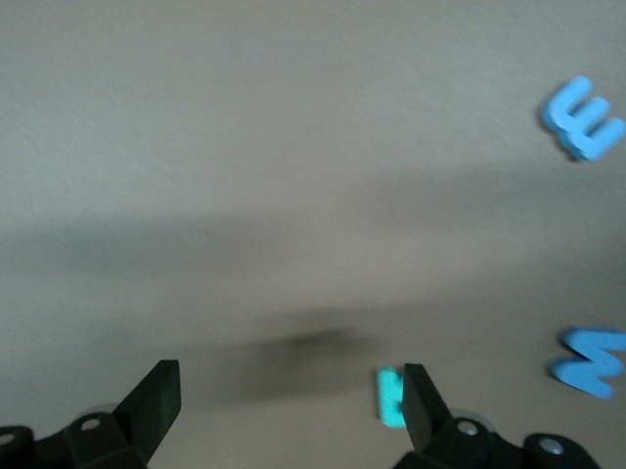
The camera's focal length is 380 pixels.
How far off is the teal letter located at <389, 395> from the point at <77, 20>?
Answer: 24.8cm.
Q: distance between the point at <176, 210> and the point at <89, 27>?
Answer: 9.6cm.
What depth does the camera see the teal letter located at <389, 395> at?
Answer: 20.6cm.
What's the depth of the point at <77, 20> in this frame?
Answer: 18.2cm.
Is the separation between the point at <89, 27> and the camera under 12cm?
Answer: Nope.
